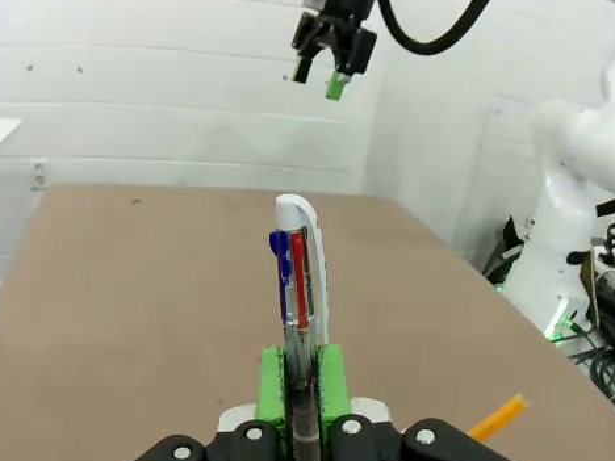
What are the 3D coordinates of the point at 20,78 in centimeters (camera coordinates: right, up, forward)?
(-95.3, 52.1, 133.6)

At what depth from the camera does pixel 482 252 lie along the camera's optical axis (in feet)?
7.11

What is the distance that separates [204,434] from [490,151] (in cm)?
190.4

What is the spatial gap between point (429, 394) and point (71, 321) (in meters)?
0.32

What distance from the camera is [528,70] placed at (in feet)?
5.90

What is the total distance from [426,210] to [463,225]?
225mm

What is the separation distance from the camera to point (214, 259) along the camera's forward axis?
53.3 centimetres

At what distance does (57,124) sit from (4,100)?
0.21 m

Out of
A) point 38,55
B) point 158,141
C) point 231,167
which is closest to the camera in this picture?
point 38,55

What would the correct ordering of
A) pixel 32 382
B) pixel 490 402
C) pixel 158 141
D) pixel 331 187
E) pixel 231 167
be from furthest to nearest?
pixel 331 187 → pixel 231 167 → pixel 158 141 → pixel 490 402 → pixel 32 382

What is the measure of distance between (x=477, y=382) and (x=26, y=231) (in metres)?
0.53

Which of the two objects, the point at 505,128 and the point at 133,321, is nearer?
the point at 133,321

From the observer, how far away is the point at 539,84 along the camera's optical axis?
184.3 cm

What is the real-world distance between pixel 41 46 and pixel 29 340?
135.6 centimetres

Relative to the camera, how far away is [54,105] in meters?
1.42

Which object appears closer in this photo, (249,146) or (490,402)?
(490,402)

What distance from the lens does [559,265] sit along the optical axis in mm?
694

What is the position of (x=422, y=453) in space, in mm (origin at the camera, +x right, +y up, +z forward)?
(25, -47, 91)

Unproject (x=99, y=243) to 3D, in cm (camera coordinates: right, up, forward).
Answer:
(-24.0, -1.4, 51.5)

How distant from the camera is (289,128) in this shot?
67.09 inches

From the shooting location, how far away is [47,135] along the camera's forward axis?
1457 millimetres

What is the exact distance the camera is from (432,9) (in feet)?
5.34

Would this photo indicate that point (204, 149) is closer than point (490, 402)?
No
